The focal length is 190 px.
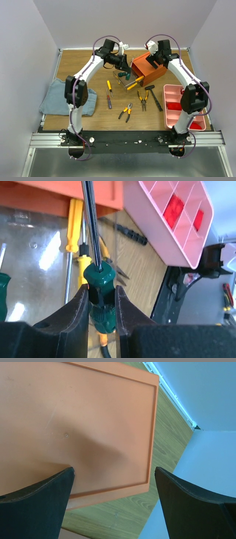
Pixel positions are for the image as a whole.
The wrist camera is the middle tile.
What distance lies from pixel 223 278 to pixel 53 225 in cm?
83.2

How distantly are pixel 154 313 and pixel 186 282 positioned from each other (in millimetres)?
162

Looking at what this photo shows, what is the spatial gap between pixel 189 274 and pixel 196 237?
0.400 ft

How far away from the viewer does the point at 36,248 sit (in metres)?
0.295

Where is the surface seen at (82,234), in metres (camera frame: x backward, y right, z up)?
(-0.245, -0.046, 0.046)

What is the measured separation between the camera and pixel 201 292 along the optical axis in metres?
0.721

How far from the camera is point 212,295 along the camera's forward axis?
31.67 inches

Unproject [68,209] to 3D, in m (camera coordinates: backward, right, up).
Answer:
(-0.247, -0.066, 0.080)

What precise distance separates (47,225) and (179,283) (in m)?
0.431

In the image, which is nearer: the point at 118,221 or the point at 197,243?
the point at 118,221

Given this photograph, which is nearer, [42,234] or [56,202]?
[56,202]

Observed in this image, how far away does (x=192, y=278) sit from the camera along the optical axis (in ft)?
1.976

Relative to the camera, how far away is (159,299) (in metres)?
0.538

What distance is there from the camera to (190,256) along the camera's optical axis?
1.709 feet

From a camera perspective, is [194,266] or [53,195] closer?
[53,195]

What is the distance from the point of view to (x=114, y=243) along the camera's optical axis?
1.357 ft

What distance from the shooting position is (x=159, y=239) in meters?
0.459
